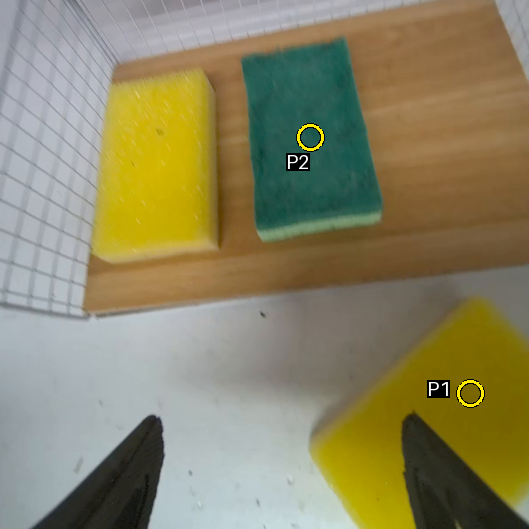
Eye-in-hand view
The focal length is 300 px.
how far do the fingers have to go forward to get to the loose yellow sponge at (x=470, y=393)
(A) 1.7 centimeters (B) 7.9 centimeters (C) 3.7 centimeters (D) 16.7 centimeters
C
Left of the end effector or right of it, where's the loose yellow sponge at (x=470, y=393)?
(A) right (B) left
A
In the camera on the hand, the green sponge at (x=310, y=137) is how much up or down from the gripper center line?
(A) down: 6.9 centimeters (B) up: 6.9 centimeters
B
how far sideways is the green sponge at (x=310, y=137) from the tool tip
Right: 1.8 centimeters.
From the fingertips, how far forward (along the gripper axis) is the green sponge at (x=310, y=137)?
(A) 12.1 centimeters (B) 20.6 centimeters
A
